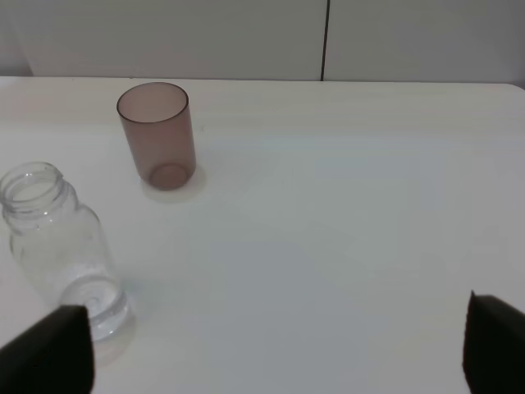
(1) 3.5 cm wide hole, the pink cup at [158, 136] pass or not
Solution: no
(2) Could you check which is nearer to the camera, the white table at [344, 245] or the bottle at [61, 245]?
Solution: That's the bottle.
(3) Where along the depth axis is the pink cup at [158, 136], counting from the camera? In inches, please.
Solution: Looks like 19 in.
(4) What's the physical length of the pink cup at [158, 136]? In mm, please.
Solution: Probably 113 mm.
